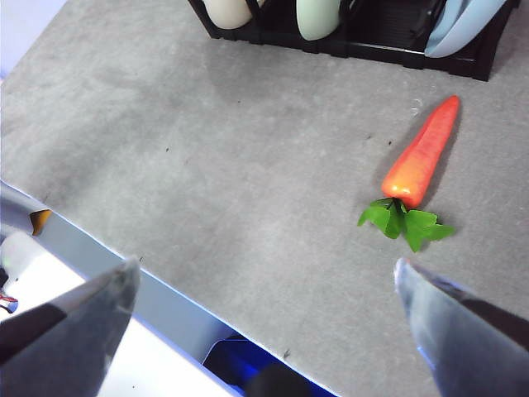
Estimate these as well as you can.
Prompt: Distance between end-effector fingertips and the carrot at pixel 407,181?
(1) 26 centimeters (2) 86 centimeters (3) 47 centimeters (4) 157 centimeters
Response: (1)

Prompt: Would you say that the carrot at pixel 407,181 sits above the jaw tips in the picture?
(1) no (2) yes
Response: (2)

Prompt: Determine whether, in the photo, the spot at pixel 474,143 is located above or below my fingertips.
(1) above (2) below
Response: (1)

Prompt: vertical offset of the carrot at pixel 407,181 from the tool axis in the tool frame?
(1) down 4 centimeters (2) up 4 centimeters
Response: (1)

